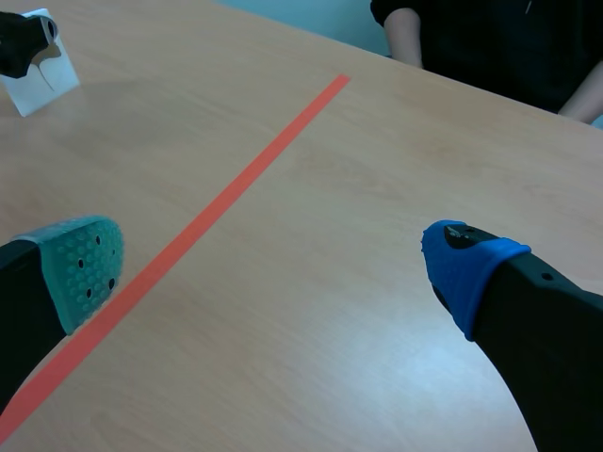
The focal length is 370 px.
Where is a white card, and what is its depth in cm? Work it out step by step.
Location: (47, 80)
Opposite edges: (8, 92), (67, 56)
Span in the image = sqrt((67 - 8)^2 + (92 - 56)^2) = 69 px
Actual span: about 8.6 cm
Depth = focal length * actual span / span in the image = 370 * 8.6 / 69 = 46.1 cm
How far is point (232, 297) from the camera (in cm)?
33.0
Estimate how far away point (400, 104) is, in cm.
53.3
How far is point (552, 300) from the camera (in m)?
0.07
